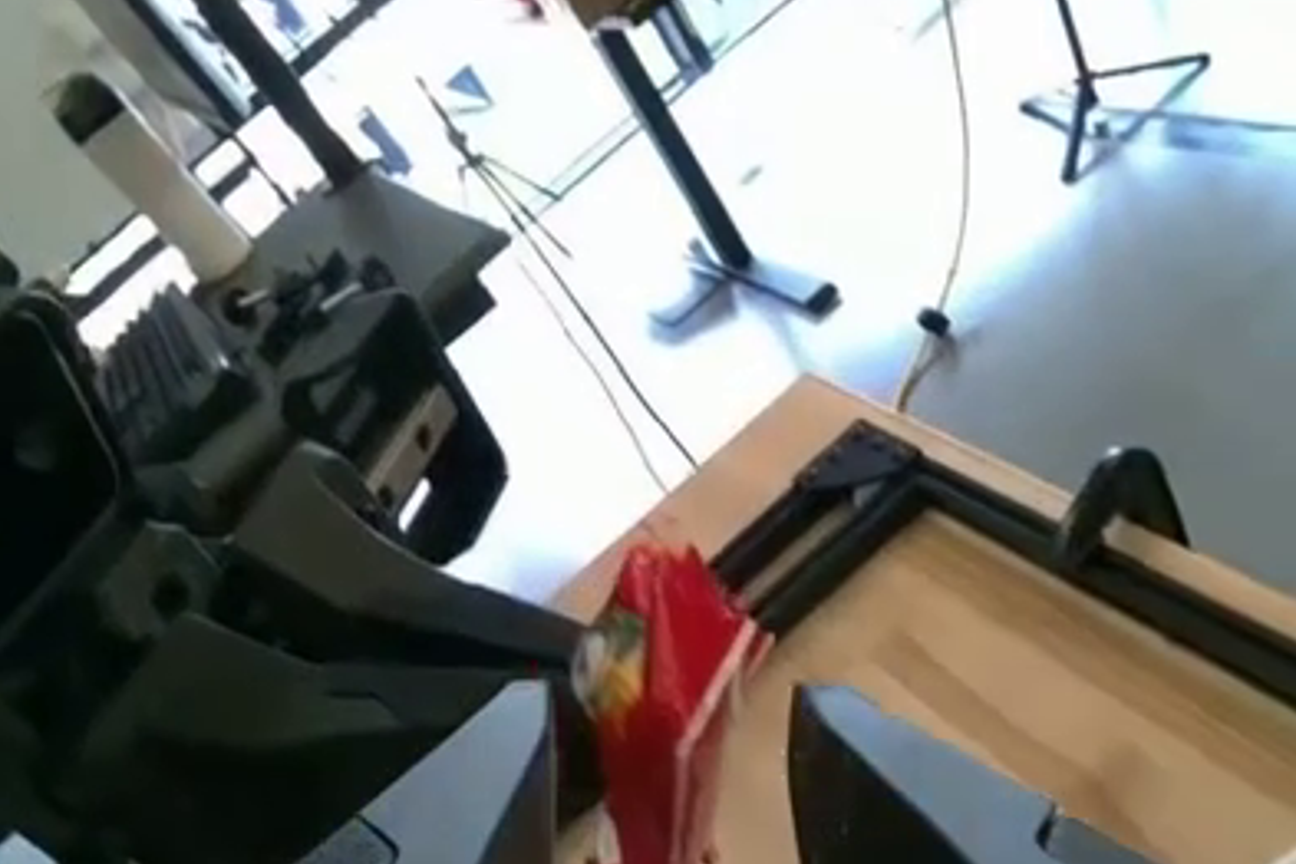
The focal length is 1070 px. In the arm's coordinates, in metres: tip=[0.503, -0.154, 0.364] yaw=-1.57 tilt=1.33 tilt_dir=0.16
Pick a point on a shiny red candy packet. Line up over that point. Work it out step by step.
Shiny red candy packet: pixel (671, 651)
Going straight down, the gripper lands at: (710, 745)
Offset right in the picture: about -0.001 m
Offset up in the picture: about 0.010 m
Picture right, in the arm's axes = (cos(yaw), sin(yaw)) = (cos(-1.57), sin(-1.57)) = (0.001, -1.000)
Picture up, in the arm's axes = (-sin(yaw), cos(yaw)) = (1.000, 0.001)
Move = offset right * picture right + offset up * picture up = -0.001 * (0.001, -1.000) + 0.010 * (1.000, 0.001) = (0.010, 0.001) m
Goal = tip + move = (0.503, -0.154) + (0.010, 0.001) = (0.513, -0.153) m
Length of the move = sqrt(0.010^2 + 0.001^2) = 0.010 m
Already lined up (within 0.02 m)? 0.010 < 0.02, so yes
